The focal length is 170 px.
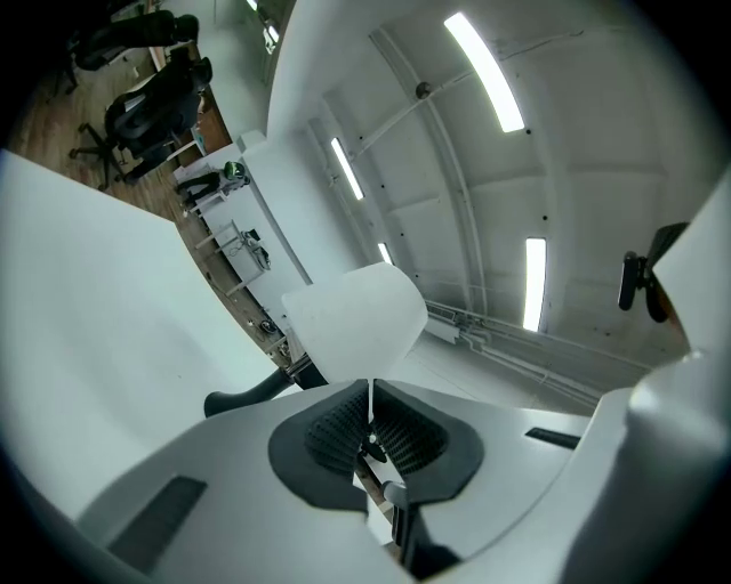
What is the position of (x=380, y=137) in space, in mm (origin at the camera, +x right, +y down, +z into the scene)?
(233, -2734, 2399)

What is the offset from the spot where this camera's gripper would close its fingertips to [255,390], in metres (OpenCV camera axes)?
(-0.180, 0.096, 0.107)

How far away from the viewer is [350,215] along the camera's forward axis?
12.788ft

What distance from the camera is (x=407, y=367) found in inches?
136.50

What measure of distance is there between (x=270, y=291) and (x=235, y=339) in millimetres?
3797

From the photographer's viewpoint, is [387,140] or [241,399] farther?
[387,140]

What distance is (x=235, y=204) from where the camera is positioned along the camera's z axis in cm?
295.6

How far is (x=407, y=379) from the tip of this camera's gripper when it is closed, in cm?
365.5

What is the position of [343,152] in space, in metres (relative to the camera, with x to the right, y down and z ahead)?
(-0.419, -2.442, 2.470)

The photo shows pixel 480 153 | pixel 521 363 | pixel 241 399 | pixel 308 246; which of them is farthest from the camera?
pixel 308 246

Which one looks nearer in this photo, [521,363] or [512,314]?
[521,363]

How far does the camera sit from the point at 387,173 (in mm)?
2832

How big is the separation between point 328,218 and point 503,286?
398.1cm

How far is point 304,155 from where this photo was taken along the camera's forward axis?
333.8 centimetres

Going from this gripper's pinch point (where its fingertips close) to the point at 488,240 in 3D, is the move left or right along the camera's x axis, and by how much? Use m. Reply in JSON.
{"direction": "right", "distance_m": 1.798}

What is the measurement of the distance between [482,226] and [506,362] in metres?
2.19

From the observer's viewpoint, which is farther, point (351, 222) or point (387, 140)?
point (351, 222)

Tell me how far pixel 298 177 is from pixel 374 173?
181.7cm

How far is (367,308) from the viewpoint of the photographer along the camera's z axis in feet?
0.72

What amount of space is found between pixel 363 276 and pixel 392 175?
3.35 meters

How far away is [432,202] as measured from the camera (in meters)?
2.52

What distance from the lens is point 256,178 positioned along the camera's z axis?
299.8cm

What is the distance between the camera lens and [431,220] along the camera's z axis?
278.9 cm

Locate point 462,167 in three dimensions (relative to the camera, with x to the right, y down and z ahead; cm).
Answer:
(129.3, -173.8, 187.7)

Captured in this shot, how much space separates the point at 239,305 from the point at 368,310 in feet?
10.44

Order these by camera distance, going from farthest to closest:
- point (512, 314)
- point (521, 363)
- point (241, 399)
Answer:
point (512, 314) → point (521, 363) → point (241, 399)

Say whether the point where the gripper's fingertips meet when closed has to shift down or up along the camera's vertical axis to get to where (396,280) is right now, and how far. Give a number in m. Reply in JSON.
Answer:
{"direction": "up", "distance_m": 0.074}
